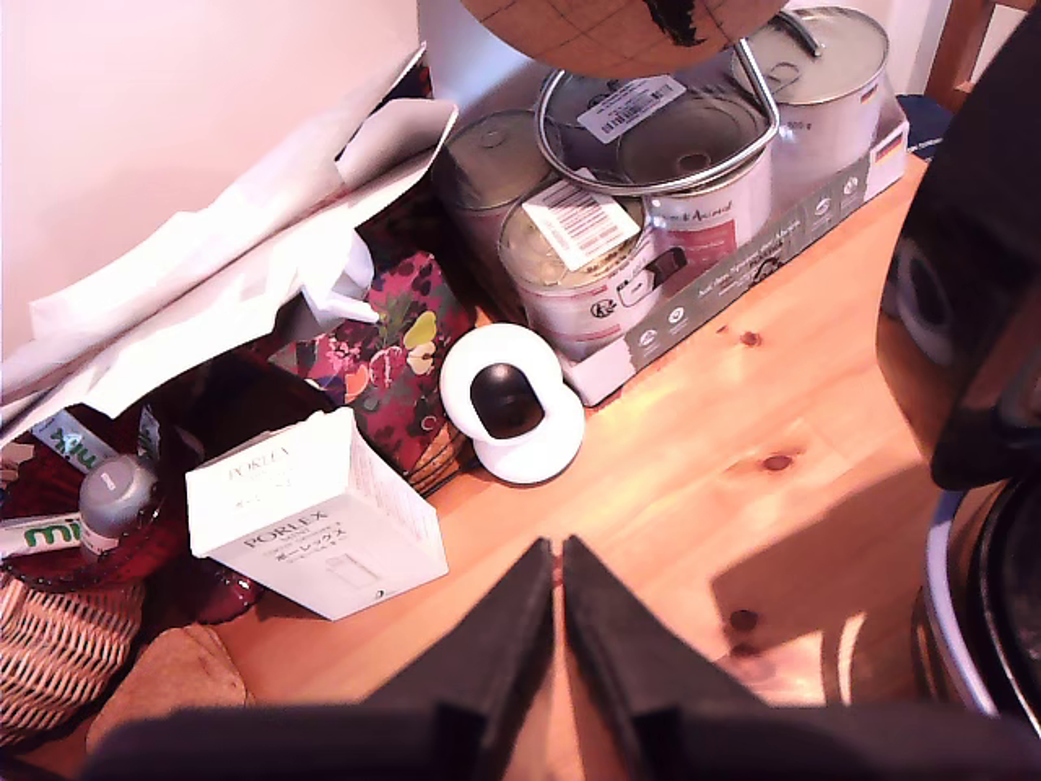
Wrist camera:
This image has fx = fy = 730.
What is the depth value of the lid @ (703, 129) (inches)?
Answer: 19.0in.
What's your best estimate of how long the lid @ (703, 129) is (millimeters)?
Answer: 91mm.
